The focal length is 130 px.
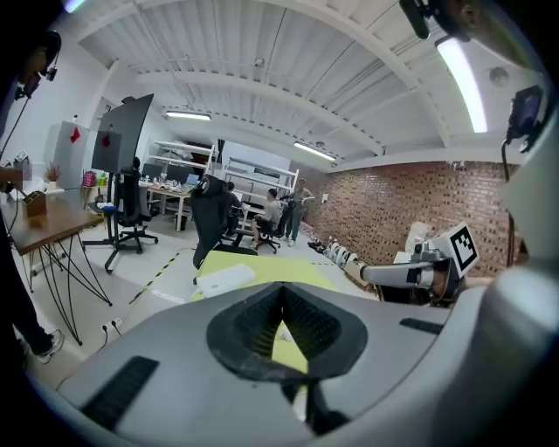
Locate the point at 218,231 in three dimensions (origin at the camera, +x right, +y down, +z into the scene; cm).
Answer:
(-61.7, 12.7, 123.1)

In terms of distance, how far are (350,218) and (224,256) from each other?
322.7 centimetres

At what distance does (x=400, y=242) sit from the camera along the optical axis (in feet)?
5.96

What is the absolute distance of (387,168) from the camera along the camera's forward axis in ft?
7.45

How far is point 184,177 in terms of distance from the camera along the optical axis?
257.9cm

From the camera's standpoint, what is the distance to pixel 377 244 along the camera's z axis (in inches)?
88.65

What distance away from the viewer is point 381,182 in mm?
2400

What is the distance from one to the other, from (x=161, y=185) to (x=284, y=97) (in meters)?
2.80

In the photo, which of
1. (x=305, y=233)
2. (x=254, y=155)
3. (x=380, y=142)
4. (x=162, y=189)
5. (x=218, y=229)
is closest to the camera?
(x=218, y=229)

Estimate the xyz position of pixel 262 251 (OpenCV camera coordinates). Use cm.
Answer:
(-36.4, 62.8, 251.7)

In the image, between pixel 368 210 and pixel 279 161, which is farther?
pixel 279 161

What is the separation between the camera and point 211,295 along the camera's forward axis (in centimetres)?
34.6

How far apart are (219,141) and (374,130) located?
19.648 feet

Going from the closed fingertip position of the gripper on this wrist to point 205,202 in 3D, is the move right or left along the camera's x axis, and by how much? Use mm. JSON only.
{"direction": "left", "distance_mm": 602}

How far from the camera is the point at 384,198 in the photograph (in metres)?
2.27

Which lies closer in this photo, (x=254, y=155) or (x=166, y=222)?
(x=166, y=222)

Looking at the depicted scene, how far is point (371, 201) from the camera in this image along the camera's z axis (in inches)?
101.93

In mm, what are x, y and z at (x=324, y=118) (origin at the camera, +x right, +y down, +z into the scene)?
(786, -1830, 1987)

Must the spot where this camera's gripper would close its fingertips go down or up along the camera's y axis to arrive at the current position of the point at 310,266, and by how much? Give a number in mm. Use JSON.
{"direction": "down", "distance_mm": 242}

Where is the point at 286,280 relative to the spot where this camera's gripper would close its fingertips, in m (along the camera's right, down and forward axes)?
(0.019, 0.233, 0.466)

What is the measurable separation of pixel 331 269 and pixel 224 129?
4505 millimetres

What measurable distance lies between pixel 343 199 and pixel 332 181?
3.237 ft

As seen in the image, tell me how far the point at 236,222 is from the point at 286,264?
1.75 meters

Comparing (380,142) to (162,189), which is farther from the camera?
(380,142)

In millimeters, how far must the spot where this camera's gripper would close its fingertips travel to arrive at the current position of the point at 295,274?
591

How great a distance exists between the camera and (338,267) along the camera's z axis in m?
2.63

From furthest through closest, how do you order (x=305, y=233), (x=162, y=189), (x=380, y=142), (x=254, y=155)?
(x=254, y=155) > (x=305, y=233) > (x=380, y=142) > (x=162, y=189)
